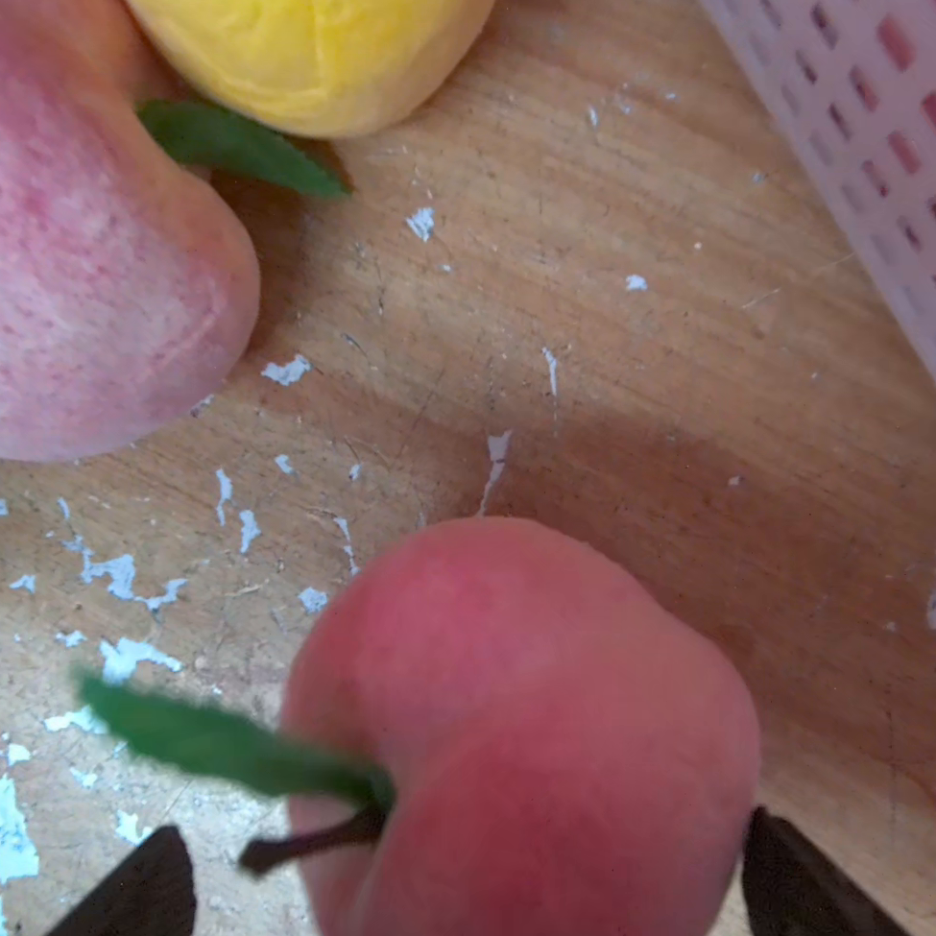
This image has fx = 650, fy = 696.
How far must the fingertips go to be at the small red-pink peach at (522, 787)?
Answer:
2.6 centimeters.
